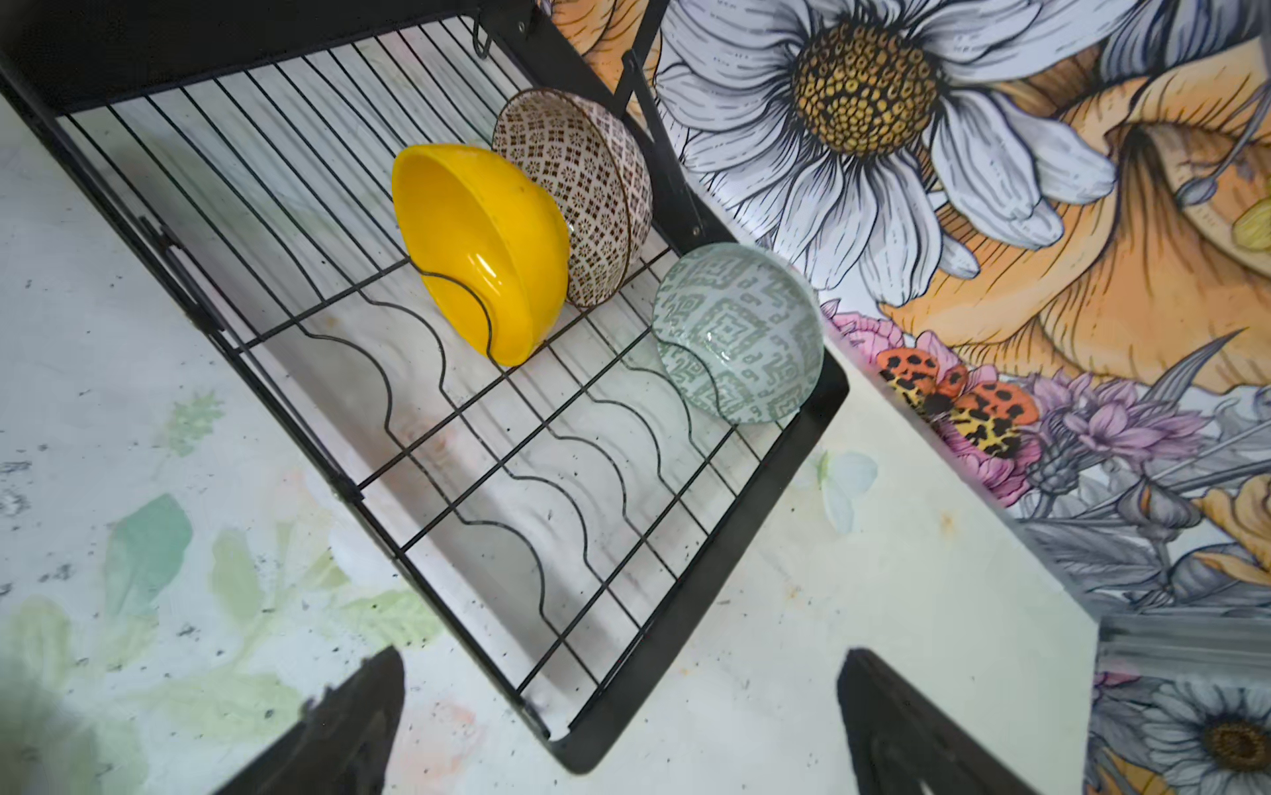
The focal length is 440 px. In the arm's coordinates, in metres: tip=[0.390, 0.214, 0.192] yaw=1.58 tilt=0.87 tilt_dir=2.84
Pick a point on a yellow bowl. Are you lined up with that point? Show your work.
Yellow bowl: pixel (514, 250)
Going straight down, the gripper lands at: (510, 625)
Gap right in the picture: about -0.024 m
Gap up in the picture: about 0.154 m
Picture right, in the arm's axes = (cos(yaw), sin(yaw)) = (cos(1.58), sin(1.58)) = (-0.009, 1.000)
Picture up, in the arm's axes = (-sin(yaw), cos(yaw)) = (-1.000, -0.009)
Move = gap right * picture right + gap up * picture up = -0.024 * (-0.009, 1.000) + 0.154 * (-1.000, -0.009) = (-0.154, -0.025) m
New position = tip + move = (0.390, 0.214) + (-0.154, -0.025) = (0.236, 0.189) m
Length of the move = sqrt((-0.154)^2 + (-0.025)^2) = 0.156 m
Lined up (within 0.02 m)? 0.156 >= 0.02, so no
